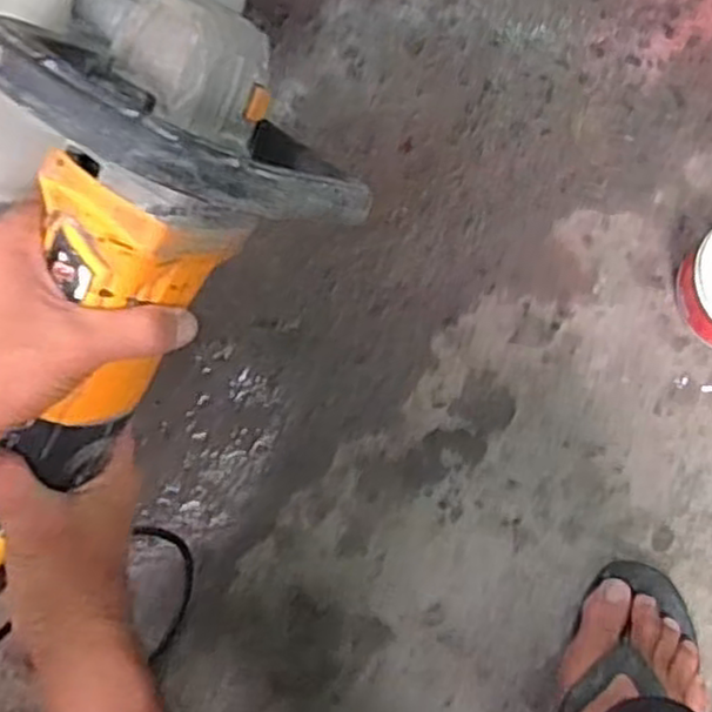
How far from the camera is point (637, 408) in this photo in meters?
0.697

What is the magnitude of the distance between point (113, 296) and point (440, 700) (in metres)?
0.440

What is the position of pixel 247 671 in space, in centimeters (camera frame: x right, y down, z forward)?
(-8.2, 24.9, 71.1)

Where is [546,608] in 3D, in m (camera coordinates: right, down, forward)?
(0.158, 0.203, 0.679)

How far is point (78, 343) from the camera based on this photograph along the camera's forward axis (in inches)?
16.28

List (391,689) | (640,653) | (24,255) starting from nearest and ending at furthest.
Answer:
(24,255) < (640,653) < (391,689)

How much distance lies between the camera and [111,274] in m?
0.422

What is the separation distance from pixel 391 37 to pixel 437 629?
1.784ft

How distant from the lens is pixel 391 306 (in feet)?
2.437

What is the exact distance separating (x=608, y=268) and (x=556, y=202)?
0.260 ft

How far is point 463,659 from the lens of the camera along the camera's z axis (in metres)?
0.688

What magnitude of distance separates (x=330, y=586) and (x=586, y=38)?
56.0 cm

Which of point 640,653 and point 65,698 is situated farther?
point 640,653

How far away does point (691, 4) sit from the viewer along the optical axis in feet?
2.482

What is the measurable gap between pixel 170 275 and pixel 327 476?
0.334 meters

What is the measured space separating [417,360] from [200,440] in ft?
0.652

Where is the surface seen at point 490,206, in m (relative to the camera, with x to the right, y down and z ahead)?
(0.126, -0.140, 0.747)

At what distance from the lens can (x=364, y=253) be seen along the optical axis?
752 mm

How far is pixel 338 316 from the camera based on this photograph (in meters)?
0.745

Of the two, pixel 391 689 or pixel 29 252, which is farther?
pixel 391 689

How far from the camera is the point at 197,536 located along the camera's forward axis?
73.0 cm

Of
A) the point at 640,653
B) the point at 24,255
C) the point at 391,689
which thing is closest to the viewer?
the point at 24,255
